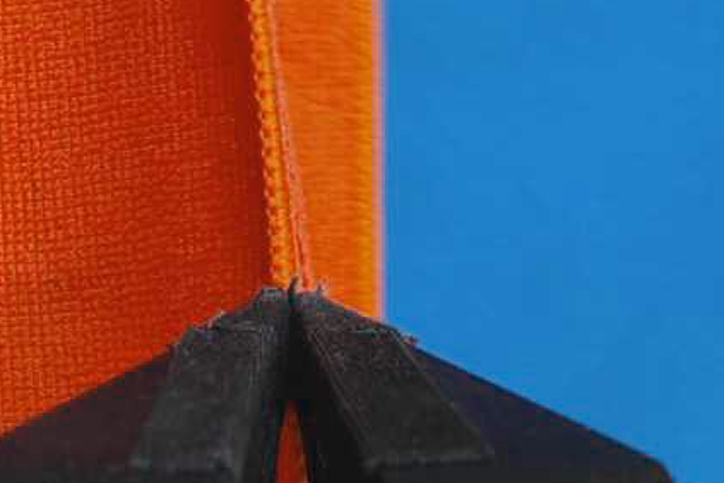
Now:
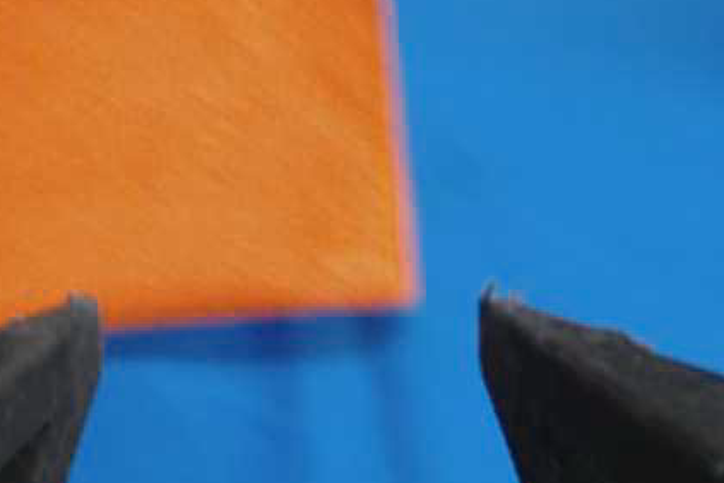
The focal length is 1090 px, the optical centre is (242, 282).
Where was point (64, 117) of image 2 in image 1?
out of view
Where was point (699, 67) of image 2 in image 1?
out of view
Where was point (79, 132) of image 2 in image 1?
out of view
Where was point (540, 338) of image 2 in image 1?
on the gripper
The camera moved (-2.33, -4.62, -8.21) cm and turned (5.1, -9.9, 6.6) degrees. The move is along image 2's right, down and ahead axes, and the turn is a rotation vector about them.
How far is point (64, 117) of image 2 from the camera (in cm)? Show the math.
In image 1: out of view, so can't triangulate
Estimated depth ~ 30.9 cm
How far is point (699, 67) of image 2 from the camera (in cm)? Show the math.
In image 1: out of view, so can't triangulate
Estimated depth ~ 33.5 cm
